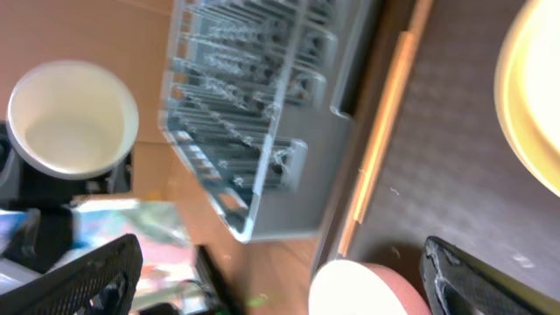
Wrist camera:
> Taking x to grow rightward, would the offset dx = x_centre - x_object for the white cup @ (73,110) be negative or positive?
positive
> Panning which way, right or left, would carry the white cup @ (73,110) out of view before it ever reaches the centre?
right
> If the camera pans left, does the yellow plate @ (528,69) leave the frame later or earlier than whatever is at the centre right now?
earlier
